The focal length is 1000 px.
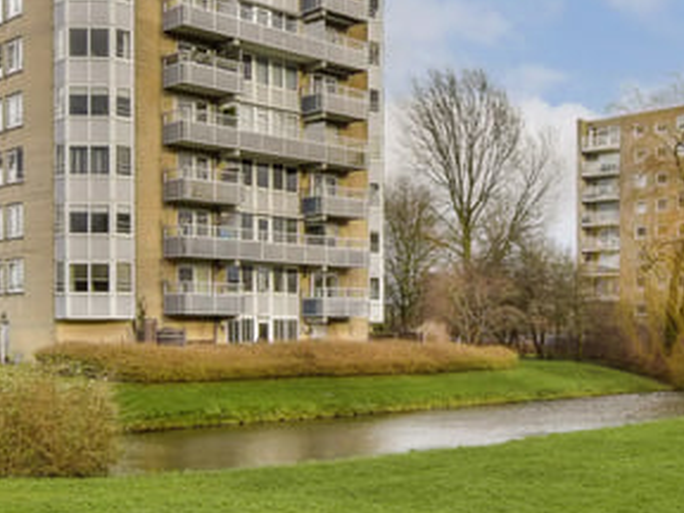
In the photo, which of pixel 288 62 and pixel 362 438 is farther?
pixel 288 62

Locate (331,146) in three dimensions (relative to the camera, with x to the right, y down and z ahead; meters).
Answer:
(-0.39, -5.17, 47.27)

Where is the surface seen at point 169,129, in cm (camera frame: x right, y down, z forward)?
(-688, -526, 4261)

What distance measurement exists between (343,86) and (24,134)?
14720 millimetres

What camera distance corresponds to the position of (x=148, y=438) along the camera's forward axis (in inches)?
1080

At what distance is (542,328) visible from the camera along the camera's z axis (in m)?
50.5

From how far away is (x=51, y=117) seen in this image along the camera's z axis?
41696 millimetres

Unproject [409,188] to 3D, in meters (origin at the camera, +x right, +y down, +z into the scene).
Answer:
(4.31, -4.23, 62.50)

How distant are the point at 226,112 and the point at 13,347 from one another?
1287 cm

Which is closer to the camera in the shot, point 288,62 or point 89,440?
point 89,440

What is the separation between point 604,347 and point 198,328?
62.4ft

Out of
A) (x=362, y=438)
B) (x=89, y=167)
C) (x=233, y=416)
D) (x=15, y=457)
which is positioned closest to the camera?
(x=15, y=457)

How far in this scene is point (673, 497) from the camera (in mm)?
10429

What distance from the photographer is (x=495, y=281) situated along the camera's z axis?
50.0 m

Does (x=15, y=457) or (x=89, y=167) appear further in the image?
(x=89, y=167)

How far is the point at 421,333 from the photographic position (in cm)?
4869

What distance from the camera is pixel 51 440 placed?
16.4m

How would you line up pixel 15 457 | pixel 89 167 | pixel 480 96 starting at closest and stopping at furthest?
pixel 15 457 → pixel 89 167 → pixel 480 96

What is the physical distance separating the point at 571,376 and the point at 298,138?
16.3 m

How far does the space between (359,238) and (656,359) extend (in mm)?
15419

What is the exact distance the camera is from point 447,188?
56492 mm

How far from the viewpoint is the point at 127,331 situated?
1619 inches

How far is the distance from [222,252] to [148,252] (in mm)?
2946
